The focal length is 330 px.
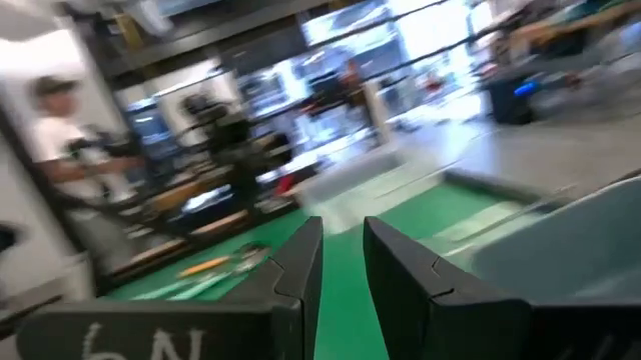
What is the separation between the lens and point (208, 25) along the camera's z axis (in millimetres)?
3060

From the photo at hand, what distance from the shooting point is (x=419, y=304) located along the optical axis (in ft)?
0.21

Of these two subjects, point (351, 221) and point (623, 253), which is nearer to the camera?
point (623, 253)

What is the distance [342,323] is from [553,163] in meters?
2.15

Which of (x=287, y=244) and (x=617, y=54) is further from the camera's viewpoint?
(x=617, y=54)

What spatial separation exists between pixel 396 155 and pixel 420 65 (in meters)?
3.48

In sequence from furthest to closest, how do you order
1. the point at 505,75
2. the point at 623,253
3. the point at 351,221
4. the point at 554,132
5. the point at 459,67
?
the point at 459,67, the point at 505,75, the point at 554,132, the point at 351,221, the point at 623,253

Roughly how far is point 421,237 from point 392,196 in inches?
5.83

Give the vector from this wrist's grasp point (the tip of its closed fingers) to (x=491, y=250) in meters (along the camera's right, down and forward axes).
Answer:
(0.133, 0.041, 0.160)

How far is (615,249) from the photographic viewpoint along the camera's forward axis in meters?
0.28

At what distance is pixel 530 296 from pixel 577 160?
2088 millimetres

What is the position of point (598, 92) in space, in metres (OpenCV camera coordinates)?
(2.360, -0.729, 2.714)

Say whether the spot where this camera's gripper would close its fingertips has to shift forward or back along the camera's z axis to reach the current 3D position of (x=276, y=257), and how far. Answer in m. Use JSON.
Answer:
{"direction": "back", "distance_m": 0.034}

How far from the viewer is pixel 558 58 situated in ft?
9.40

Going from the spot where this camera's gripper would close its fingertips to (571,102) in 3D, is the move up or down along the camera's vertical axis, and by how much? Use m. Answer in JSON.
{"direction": "up", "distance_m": 0.675}

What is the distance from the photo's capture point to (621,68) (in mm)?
2673

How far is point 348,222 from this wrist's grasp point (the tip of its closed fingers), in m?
0.44

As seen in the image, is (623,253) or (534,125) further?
(534,125)

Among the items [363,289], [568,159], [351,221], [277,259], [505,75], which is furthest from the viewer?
[505,75]

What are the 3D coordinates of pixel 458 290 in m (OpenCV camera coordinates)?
(0.026, 0.021, 0.061)

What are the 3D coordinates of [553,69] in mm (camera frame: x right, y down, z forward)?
(2116, -986, 2900)

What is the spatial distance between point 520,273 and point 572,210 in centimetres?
7.3

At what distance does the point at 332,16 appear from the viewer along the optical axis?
3452 mm

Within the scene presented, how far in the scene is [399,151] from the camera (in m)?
0.72

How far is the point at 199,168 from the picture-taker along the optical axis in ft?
1.80

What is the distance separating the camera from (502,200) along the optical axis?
0.44 m

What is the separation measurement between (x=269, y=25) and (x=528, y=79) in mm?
2574
